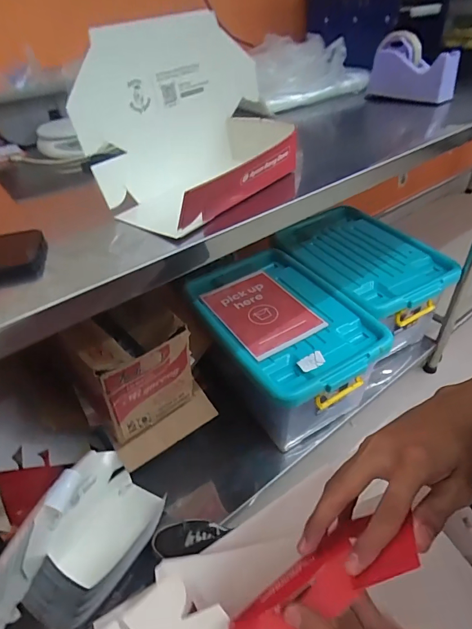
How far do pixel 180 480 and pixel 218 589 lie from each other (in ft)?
2.161

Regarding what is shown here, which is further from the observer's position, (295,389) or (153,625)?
(295,389)

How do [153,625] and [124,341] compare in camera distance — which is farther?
[124,341]

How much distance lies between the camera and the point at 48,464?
3.002 ft

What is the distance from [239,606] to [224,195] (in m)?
0.409

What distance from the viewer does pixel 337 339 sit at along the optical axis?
917mm

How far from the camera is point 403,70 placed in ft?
2.457

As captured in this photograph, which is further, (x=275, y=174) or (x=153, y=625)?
(x=275, y=174)

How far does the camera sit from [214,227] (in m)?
0.448

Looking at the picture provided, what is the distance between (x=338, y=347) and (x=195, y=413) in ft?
1.210

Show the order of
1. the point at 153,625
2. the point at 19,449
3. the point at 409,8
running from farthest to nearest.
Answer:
the point at 19,449 → the point at 409,8 → the point at 153,625

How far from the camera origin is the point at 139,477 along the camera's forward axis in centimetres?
94.2

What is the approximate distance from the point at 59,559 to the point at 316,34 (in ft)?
4.026

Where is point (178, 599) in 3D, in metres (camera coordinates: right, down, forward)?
(-0.043, 0.214, 0.283)

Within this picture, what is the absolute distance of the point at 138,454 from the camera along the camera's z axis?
2.849 feet

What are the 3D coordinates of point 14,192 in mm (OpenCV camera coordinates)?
(-438, -239, 771)

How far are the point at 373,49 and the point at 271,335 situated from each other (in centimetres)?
63.8

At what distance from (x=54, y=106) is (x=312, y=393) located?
79.6cm

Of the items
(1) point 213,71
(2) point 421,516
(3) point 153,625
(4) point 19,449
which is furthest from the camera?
(4) point 19,449

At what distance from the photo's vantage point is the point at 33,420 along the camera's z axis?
0.895 m

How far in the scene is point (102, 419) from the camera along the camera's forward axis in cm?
90.6

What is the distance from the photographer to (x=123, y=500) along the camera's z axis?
0.913 meters

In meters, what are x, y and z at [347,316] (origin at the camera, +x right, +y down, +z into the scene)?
(0.279, 0.006, 0.980)
